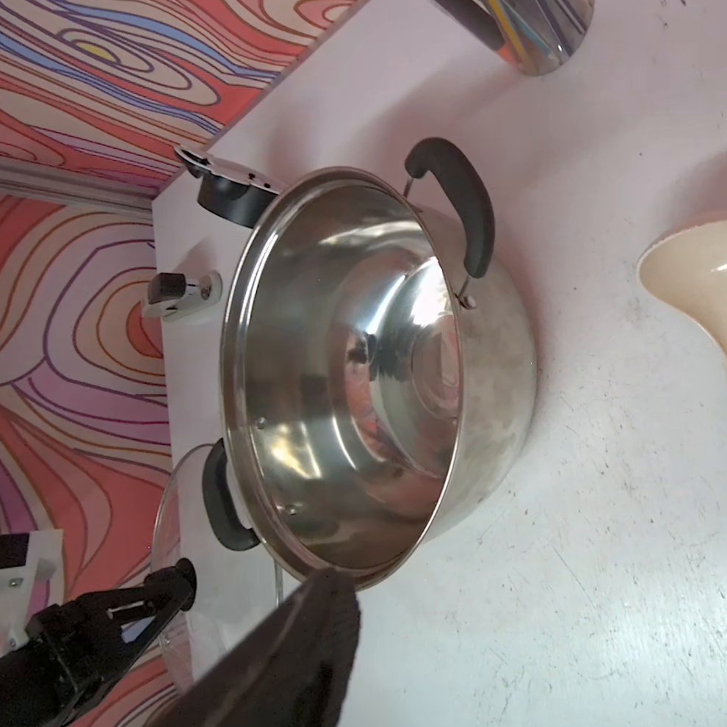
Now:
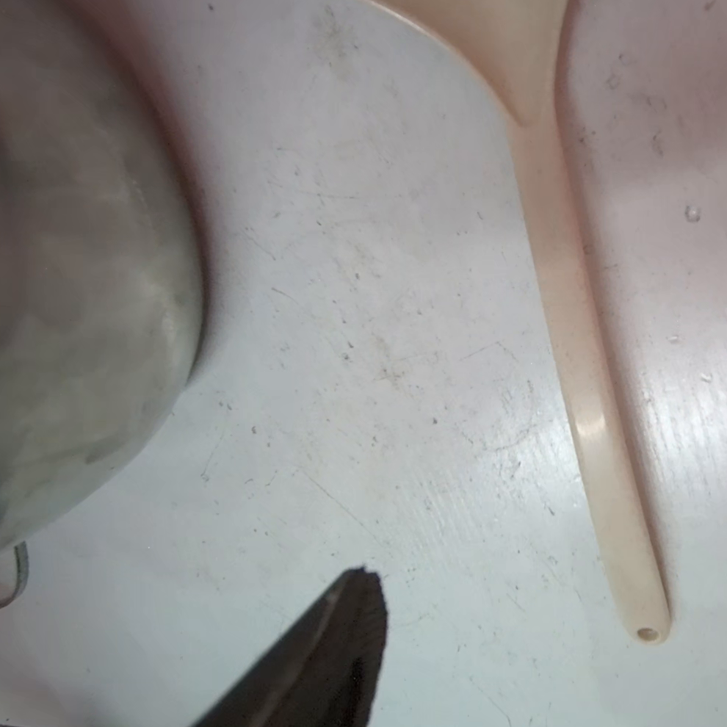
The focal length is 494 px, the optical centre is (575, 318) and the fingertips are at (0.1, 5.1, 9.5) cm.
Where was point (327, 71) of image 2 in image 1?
[629, 324]
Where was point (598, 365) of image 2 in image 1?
out of view
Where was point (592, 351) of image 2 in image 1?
out of view
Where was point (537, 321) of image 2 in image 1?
out of view
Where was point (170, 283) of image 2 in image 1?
[529, 415]
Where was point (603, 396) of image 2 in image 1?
out of view
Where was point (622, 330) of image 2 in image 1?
out of view
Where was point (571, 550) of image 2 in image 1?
out of view
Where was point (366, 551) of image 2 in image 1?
[582, 612]
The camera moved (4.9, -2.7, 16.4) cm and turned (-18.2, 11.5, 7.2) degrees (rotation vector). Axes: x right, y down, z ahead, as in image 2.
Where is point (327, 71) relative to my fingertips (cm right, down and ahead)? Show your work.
Match in image 1: (629, 324)
Lens distortion: small
Corrected for the turn = (629, 324) rotated by (18.2, -11.5, -7.2) degrees = (519, 161)
Parallax in x = 519 - 327 = 192 px
Pixels from centre = 519 - 575 = -56 px
Depth = (focal length * move right - pixels from centre * move ahead) / parallax = (494 * 4.9 - (-56) * 16.4) / 192 = (2420.6 - (-918.4)) / 192 = 3339 / 192 = 17.4 cm
Right of the camera ~ -8.8 cm
Down from the camera ~ -8.1 cm
From the fingertips = (right, down, depth) - fingertips = (-8.8, -8.1, 17.4) - (0.1, 5.1, 9.5) = (-8.9, -13.2, 7.9) cm
Is that point where the fingertips would close? no
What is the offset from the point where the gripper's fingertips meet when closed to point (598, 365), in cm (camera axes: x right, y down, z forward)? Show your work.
Match in image 1: out of view, so can't triangulate
Depth by eye ~ 16.9 cm
Right of the camera = (x - centre x) * depth / focal length = (598 - 575) * 16.9 / 494 = 0.8 cm
Down from the camera = (y - centre y) * depth / focal length = (365 - 318) * 16.9 / 494 = 1.6 cm
From the fingertips = (right, down, depth) - fingertips = (0.8, 1.6, 16.9) - (0.1, 5.1, 9.5) = (0.7, -3.5, 7.4) cm
Is that point where the fingertips would close? no
